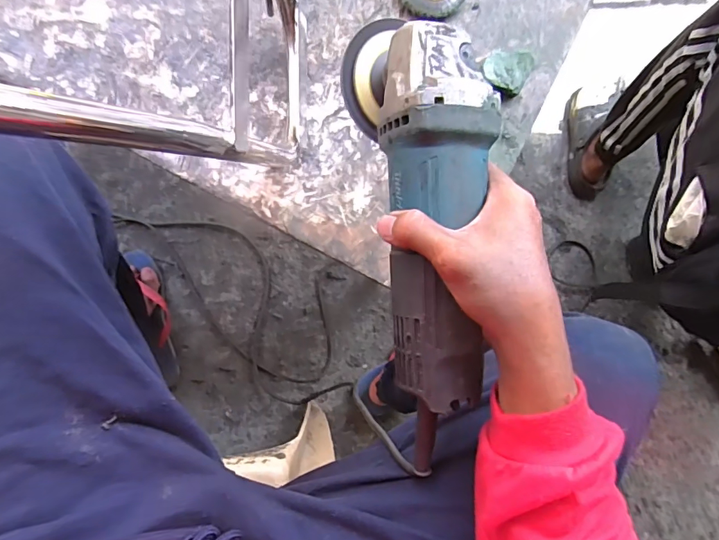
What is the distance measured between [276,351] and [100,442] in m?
0.517

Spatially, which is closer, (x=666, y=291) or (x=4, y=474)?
(x=4, y=474)

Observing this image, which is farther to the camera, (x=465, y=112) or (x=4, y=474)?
(x=4, y=474)

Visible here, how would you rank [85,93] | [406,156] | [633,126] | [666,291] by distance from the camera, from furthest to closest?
[633,126] → [666,291] → [85,93] → [406,156]

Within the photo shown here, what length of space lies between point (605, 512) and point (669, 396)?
2.788 feet

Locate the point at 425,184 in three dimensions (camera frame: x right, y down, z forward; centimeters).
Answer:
(3.9, -5.1, 27.1)

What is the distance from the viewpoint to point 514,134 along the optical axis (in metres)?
0.506

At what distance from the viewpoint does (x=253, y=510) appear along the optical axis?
0.337 metres

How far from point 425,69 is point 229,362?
2.281 ft

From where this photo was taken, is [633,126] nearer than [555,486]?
No

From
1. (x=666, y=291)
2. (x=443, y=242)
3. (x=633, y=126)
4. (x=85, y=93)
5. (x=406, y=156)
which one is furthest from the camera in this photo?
(x=633, y=126)

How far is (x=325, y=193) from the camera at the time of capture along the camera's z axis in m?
0.488

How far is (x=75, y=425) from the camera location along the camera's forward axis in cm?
33.0

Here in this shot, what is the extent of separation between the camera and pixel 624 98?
81.1 cm

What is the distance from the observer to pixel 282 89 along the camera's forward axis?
19.63 inches

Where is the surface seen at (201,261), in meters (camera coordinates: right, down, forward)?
(-0.305, -0.016, 0.860)

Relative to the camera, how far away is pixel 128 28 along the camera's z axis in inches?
19.13

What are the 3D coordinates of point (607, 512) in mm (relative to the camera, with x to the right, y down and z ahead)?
(149, 146, 269)

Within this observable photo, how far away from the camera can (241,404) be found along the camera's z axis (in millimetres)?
828

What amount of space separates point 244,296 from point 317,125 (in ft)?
1.494

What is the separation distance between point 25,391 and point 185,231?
0.590 m

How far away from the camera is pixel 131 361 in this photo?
0.353 metres

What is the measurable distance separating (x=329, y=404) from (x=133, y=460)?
0.532 metres
